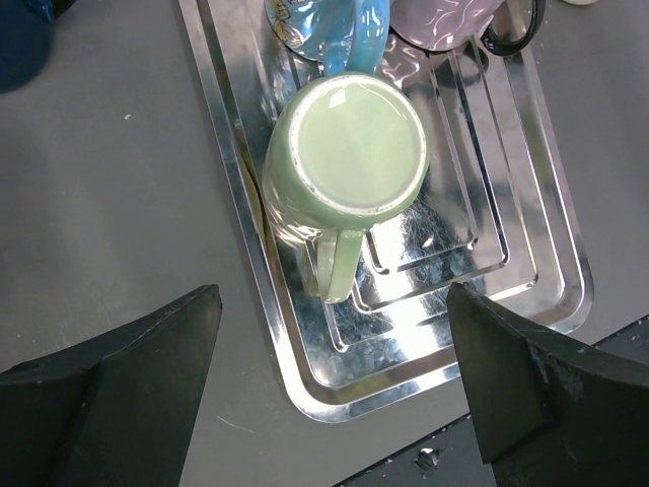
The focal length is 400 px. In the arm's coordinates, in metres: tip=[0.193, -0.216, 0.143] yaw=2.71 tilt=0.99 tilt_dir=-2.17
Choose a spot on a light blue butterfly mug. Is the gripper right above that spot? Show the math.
Light blue butterfly mug: pixel (341, 35)
Going straight down, the gripper lands at: (289, 289)
Error right in the image ≈ 0.026 m
Error up in the image ≈ 0.161 m
Image right, in the arm's axes = (cos(yaw), sin(yaw)) = (cos(2.71), sin(2.71)) = (-0.908, 0.418)
Image up, in the arm's axes = (-sin(yaw), cos(yaw)) = (-0.418, -0.908)
Move = error right · image right + error up · image up = 0.026 · (-0.908, 0.418) + 0.161 · (-0.418, -0.908) = (-0.091, -0.135) m
Goal = tip + move = (0.193, -0.216) + (-0.091, -0.135) = (0.102, -0.351) m
Distance to move = √((-0.091)² + (-0.135)²) = 0.163 m
Lined up (within 0.02 m)? 0.163 ≥ 0.02, so no
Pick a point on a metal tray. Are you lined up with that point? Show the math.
Metal tray: pixel (490, 222)
Going straight down, the gripper lands at: (289, 289)
Error right in the image ≈ 0.159 m
Error up in the image ≈ 0.051 m
Image right, in the arm's axes = (cos(yaw), sin(yaw)) = (cos(2.71), sin(2.71)) = (-0.908, 0.418)
Image up, in the arm's axes = (-sin(yaw), cos(yaw)) = (-0.418, -0.908)
Move = error right · image right + error up · image up = 0.159 · (-0.908, 0.418) + 0.051 · (-0.418, -0.908) = (-0.166, 0.020) m
Goal = tip + move = (0.193, -0.216) + (-0.166, 0.020) = (0.027, -0.196) m
Distance to move = √((-0.166)² + 0.020²) = 0.167 m
Lined up (within 0.02 m)? 0.167 ≥ 0.02, so no
